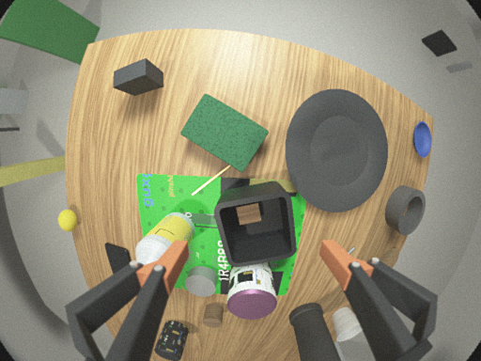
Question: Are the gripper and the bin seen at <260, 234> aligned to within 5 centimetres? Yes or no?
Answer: No

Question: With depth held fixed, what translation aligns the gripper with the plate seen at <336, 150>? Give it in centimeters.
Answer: Right: 15.1 centimetres and up: 7.1 centimetres

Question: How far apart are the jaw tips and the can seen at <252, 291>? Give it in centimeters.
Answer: 14.1 centimetres

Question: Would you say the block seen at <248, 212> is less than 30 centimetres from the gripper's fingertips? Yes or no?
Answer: Yes

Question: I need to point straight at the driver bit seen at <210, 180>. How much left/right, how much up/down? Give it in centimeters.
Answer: Left: 6.1 centimetres and up: 1.9 centimetres

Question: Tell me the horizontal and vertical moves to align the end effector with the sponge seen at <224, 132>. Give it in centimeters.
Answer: Left: 3.5 centimetres and up: 9.2 centimetres

